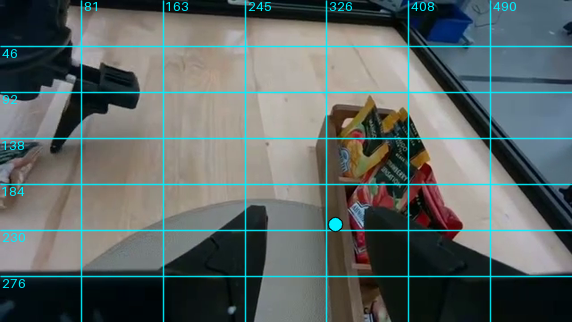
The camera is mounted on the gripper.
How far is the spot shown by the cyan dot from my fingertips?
14.2 cm
